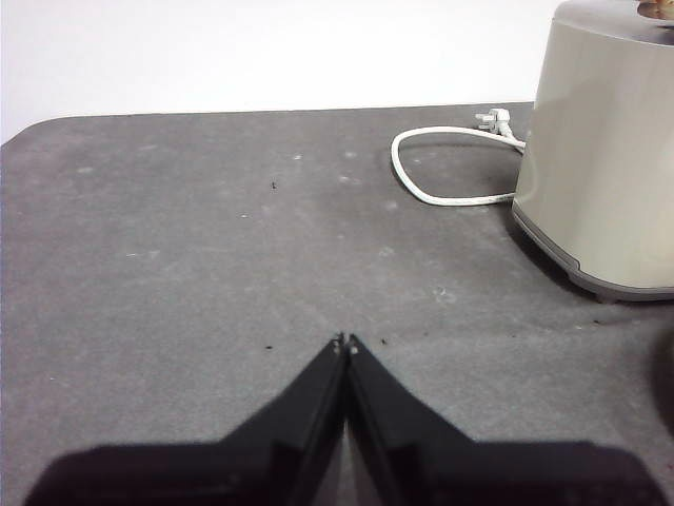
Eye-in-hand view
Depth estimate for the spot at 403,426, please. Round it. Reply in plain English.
The spot at 403,426 has a depth from the camera of 8cm.

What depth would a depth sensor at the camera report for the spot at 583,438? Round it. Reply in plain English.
From the viewpoint of this photo, the spot at 583,438 is 25cm away.

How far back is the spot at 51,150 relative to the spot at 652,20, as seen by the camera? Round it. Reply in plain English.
Seen from the camera, the spot at 51,150 lies further off than the spot at 652,20 by about 35cm.

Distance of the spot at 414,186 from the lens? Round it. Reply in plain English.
The camera sees the spot at 414,186 at a depth of 50cm.

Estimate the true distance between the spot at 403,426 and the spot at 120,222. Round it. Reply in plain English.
The distance separating the spot at 403,426 and the spot at 120,222 is roughly 43cm.

